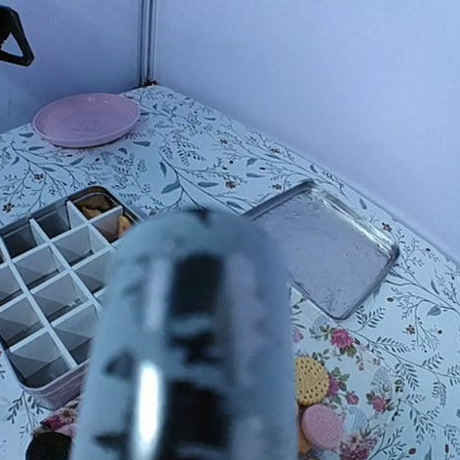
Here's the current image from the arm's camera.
[request] Check whether the floral tray at (364, 389) lies right of the TCP. Write 1 for yes and 0 for no.
[reply] 1
[request] Question for the scene: gripper goes 7in ahead in its facing direction — is the floral tray at (364, 389) still beyond it? Write 1 for yes and 0 for no.
[reply] 0
